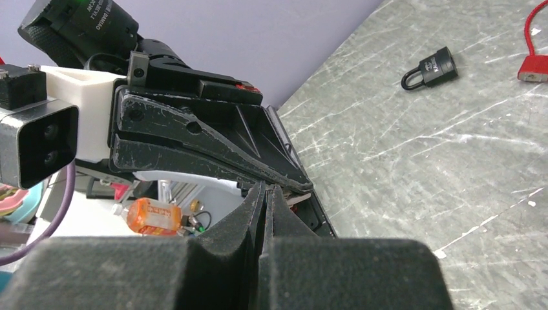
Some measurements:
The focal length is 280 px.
need width of the black padlock
(A) 5.0 centimeters
(B) 2.7 centimeters
=> A
